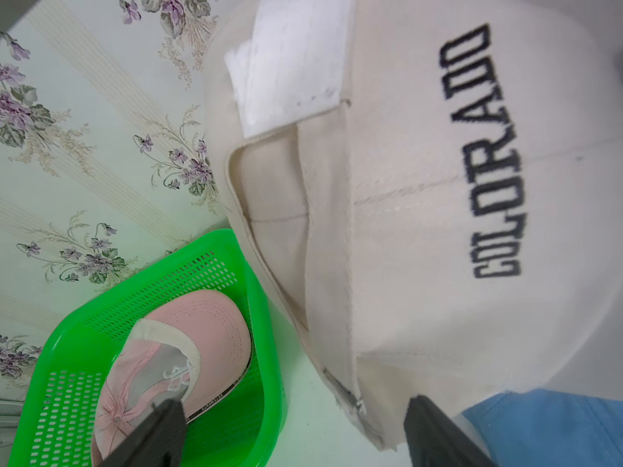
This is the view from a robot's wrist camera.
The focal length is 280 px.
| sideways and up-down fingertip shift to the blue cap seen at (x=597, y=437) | right by 18 cm, down by 8 cm |
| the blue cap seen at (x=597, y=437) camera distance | 17 cm |
